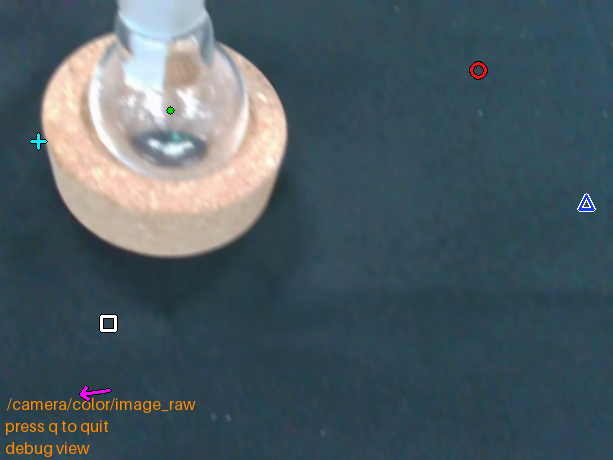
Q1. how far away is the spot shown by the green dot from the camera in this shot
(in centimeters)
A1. 17.6 cm.

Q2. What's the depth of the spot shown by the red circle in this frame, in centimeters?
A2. 28.2 cm.

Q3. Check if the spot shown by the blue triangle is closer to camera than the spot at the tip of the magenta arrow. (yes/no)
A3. No.

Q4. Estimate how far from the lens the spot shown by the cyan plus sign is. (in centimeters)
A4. 21.2 cm.

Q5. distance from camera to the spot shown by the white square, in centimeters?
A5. 18.5 cm.

